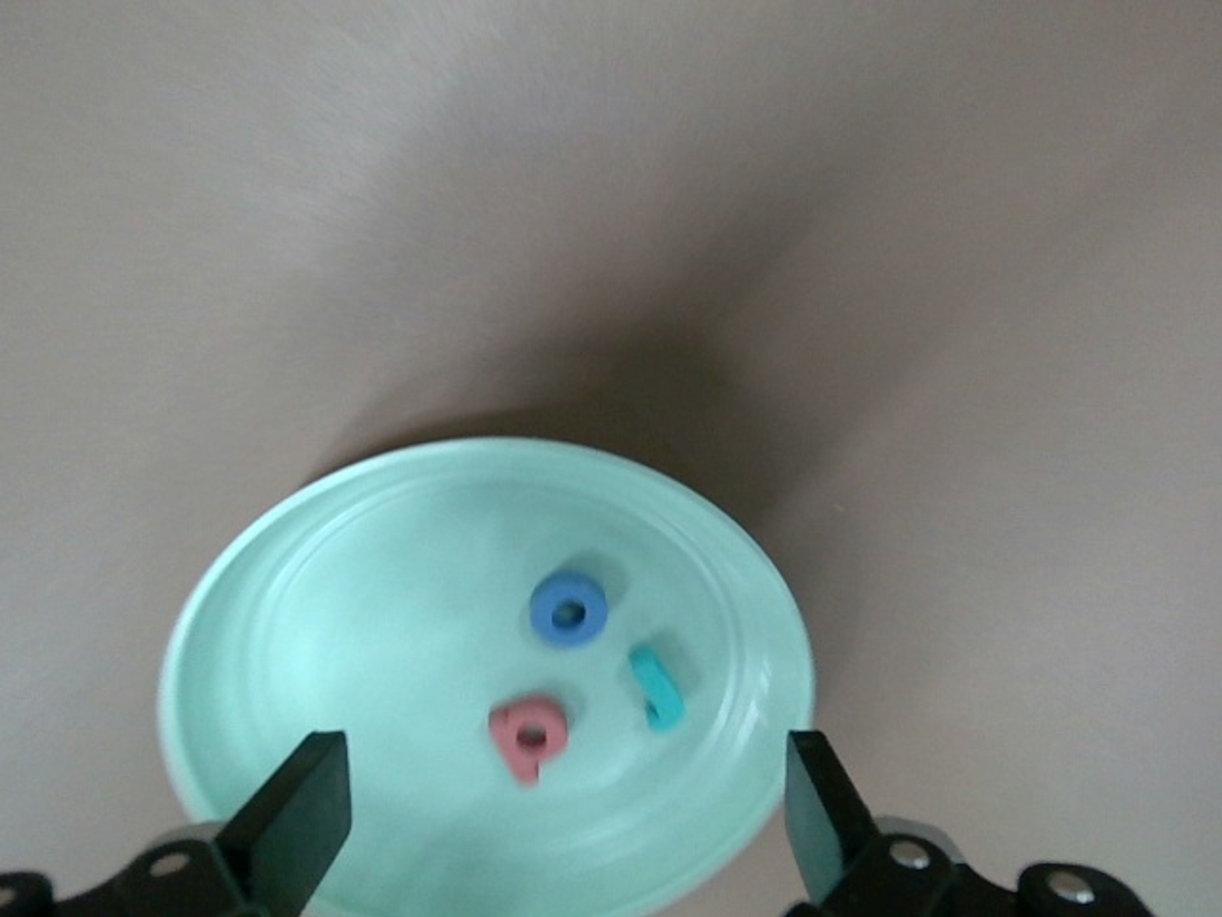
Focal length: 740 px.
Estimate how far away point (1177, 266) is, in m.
0.22
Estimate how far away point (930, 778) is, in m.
0.29
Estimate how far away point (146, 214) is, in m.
0.19
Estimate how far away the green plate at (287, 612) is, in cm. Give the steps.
True size ≈ 19.2 cm
Edges: (161, 677), (812, 677)
Size in pixels = 812 − 161 = 651 px
Depth = focal length × true size / size in pixels = 740 × 19.2 / 651 = 21.8 cm
